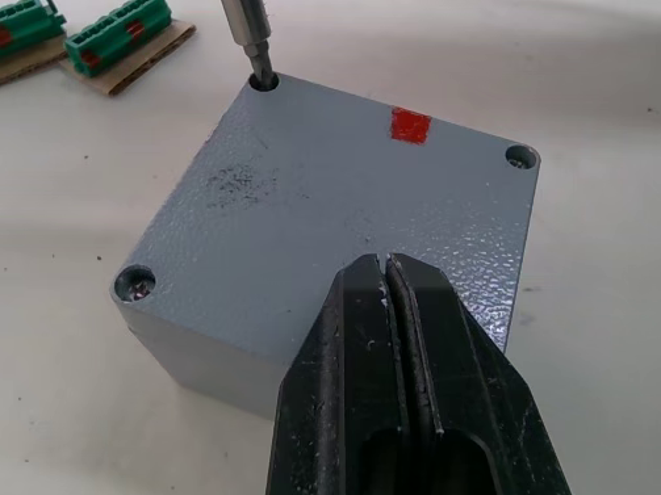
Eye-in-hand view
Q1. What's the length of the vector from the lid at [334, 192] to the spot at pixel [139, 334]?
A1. About 5.3 cm

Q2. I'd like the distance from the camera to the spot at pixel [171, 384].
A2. About 14.9 cm

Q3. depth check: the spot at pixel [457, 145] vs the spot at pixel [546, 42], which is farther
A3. The spot at pixel [546, 42]

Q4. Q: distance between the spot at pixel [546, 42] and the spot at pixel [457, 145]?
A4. About 15.0 cm

